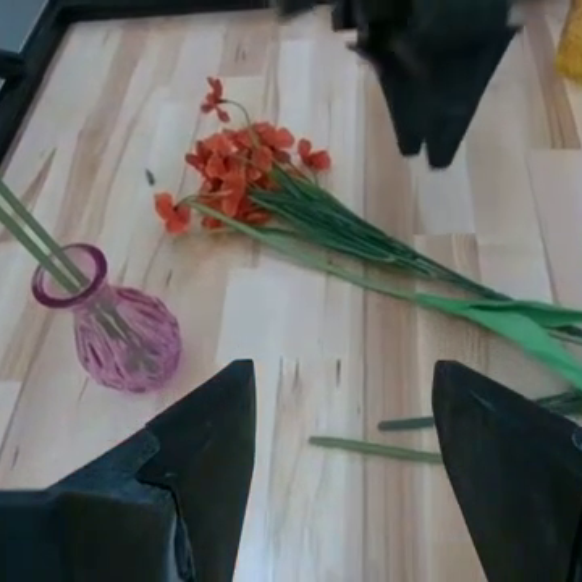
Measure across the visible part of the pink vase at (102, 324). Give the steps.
Actual size ≈ 4.7 cm
Opposite edges: (76, 346), (143, 292)
Size in pixels = √((143 − 76)² + (346 − 292)²) = 86 px
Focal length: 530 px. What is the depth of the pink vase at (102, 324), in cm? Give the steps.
Depth = focal length × actual size ÷ size in pixels = 530 × 4.7 ÷ 86 = 29.0 cm
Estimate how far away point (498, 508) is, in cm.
7.9
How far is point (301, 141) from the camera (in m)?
0.411
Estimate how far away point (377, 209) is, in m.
0.392
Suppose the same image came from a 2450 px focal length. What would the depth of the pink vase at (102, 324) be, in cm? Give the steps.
Depth = focal length × actual size ÷ size in pixels = 2450 × 4.7 ÷ 86 = 133.9 cm
